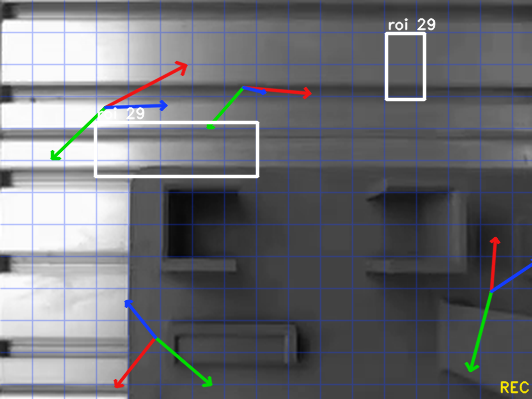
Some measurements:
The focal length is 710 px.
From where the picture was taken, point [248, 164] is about 33 cm away.
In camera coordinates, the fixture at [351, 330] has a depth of 32 cm.
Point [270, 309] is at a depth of 32 cm.
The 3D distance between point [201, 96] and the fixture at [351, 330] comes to 13 cm.
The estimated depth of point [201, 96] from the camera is 33 cm.
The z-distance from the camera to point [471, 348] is 29 cm.
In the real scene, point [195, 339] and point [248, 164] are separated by 9 cm, point to point.
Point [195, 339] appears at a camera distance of 31 cm.
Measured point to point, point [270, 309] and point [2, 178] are 14 cm apart.
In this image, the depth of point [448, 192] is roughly 30 cm.
